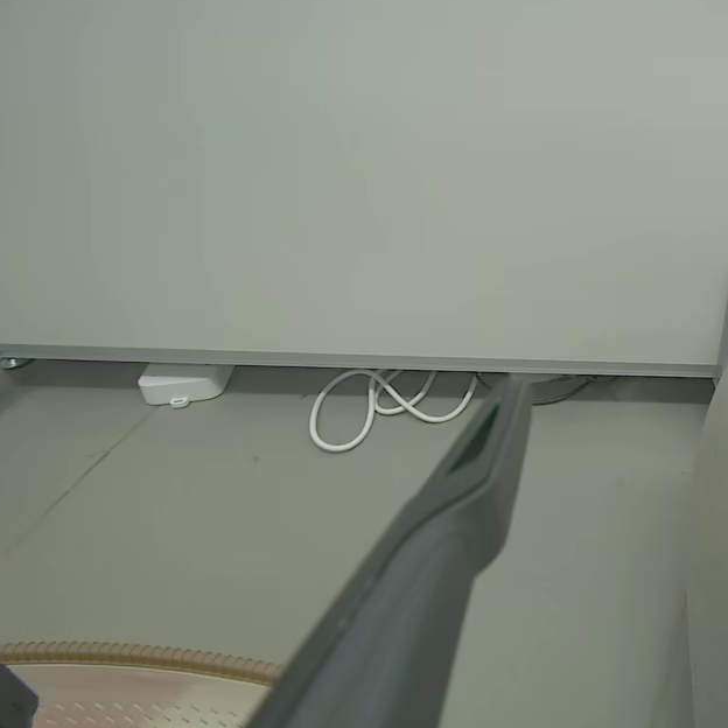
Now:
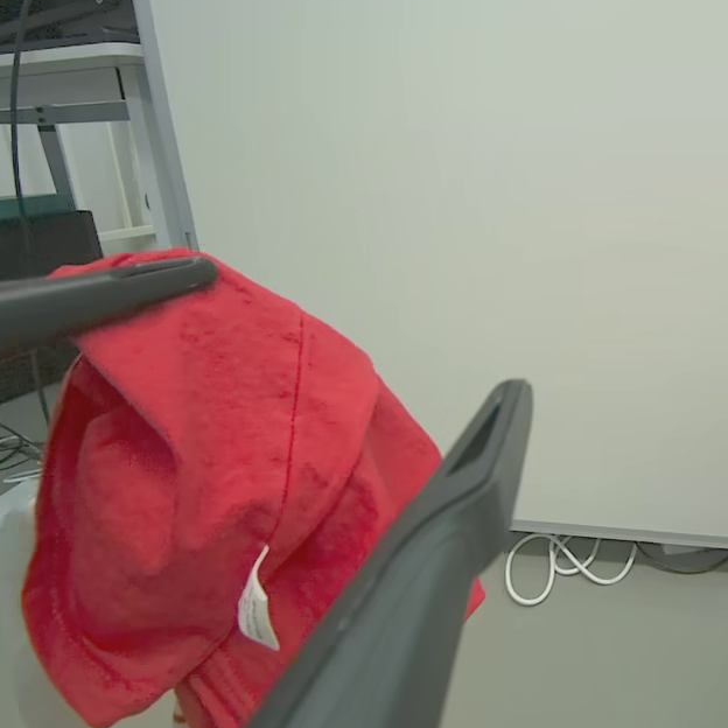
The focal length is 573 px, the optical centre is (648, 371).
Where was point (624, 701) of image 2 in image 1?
hidden
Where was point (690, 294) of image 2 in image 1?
[500, 28]
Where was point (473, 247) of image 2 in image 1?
out of view
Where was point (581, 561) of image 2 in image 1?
[408, 399]
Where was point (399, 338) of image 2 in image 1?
[90, 105]
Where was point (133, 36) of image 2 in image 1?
out of view
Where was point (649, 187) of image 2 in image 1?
out of view
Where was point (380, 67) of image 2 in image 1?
out of view
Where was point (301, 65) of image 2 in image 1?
out of view
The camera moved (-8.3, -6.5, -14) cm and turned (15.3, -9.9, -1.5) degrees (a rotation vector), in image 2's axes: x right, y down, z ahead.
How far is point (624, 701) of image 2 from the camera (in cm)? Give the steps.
Same point in image 1: hidden, so can't triangulate
Estimated depth ≈ 68.4 cm
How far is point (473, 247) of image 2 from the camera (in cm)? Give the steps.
Same point in image 1: out of view, so can't triangulate
Estimated depth ≈ 73.9 cm
